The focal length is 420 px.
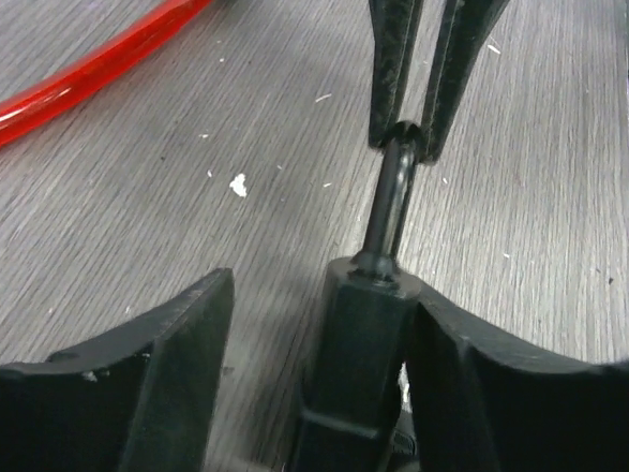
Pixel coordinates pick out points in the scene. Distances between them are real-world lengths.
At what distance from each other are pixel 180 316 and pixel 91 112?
0.380ft

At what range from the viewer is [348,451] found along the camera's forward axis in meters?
0.092

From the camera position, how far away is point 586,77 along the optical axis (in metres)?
0.261

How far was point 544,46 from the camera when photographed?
0.865ft

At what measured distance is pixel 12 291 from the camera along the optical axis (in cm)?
13.6

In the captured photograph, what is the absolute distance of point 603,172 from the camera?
8.99 inches

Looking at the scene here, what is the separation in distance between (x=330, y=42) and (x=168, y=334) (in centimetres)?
18.3

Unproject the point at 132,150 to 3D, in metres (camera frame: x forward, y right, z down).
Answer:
(0.167, -0.072, -0.034)

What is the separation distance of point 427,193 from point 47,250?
6.04 inches

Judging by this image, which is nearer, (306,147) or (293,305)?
(293,305)

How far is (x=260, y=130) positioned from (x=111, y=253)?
80 millimetres

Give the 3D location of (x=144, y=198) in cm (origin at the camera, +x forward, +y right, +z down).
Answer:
(16.0, -6.5, -1.4)

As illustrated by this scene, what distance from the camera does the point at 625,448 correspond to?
1.42 inches

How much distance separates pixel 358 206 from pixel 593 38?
0.234 meters

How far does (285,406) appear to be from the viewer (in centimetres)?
14.2

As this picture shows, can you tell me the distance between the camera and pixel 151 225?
15.6 cm

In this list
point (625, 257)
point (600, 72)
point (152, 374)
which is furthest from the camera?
point (600, 72)

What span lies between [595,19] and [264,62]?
25.2 centimetres

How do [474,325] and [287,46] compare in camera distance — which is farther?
[287,46]

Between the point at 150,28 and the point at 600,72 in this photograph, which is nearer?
the point at 150,28

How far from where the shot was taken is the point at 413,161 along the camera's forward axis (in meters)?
0.106

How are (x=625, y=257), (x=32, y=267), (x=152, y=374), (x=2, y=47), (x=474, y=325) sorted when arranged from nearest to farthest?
(x=152, y=374), (x=474, y=325), (x=32, y=267), (x=2, y=47), (x=625, y=257)

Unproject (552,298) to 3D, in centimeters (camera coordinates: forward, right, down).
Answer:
(18.5, 10.6, 2.8)
